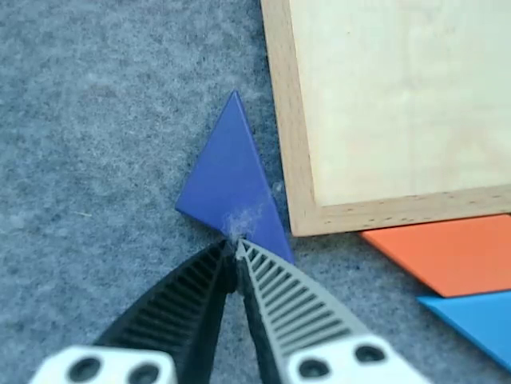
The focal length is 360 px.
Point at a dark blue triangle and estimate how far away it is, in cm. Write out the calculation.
Position in the image: (232, 180)
Edges: (176, 206), (265, 176)
Apparent span = √((265 - 176)² + (206 - 176)²) = 94 px
True span ≈ 3.2 cm
Depth = focal length · true span / apparent span = 360 · 3.2 / 94 = 12.3 cm
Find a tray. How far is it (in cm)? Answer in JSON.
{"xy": [279, 120], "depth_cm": 12.6}
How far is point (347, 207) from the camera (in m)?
0.121
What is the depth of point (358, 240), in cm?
12.6
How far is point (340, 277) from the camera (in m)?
0.126
